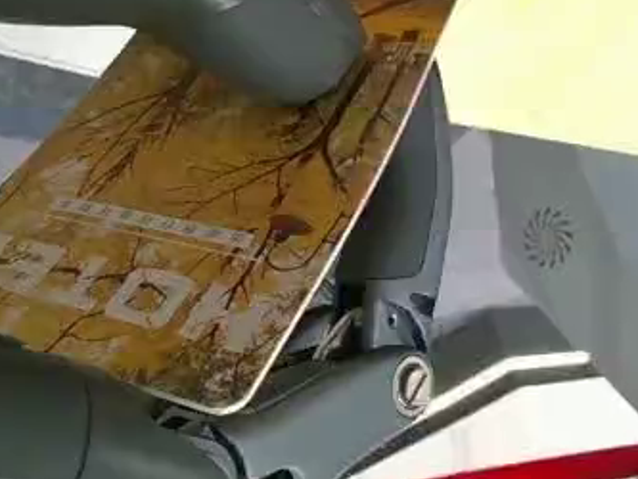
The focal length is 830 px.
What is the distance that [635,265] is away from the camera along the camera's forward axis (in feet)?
3.673

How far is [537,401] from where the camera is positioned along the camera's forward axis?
117.14 inches

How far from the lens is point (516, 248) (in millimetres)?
1268

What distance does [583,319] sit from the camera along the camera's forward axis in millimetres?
1166

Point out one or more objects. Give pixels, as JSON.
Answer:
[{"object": "card", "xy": [192, 205]}]

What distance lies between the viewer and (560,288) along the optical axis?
47.20 inches

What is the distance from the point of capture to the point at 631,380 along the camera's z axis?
3.620 ft
